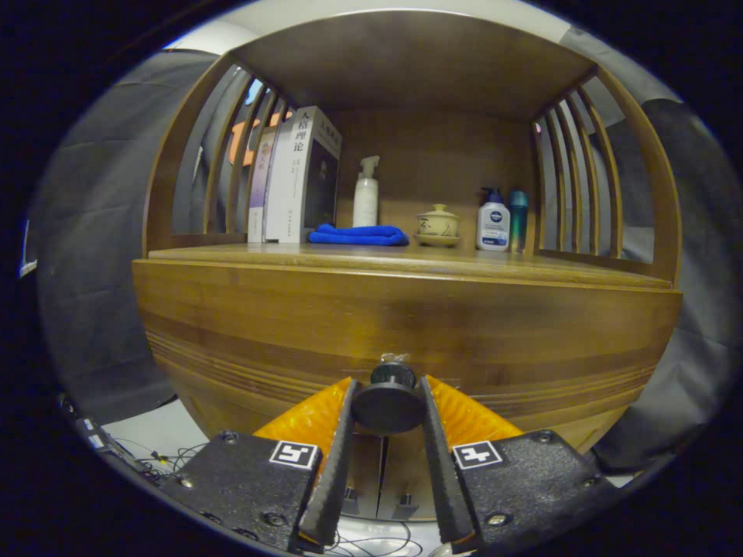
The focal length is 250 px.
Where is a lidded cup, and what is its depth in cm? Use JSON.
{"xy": [438, 224], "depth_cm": 39.4}
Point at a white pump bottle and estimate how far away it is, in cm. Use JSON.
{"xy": [365, 193], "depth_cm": 42.5}
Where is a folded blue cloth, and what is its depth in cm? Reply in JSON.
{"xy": [358, 234], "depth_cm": 34.6}
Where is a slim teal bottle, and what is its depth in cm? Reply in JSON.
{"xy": [518, 216], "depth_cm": 43.5}
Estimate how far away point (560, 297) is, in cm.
13.0
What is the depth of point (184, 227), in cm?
66.5
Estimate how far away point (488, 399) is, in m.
0.146
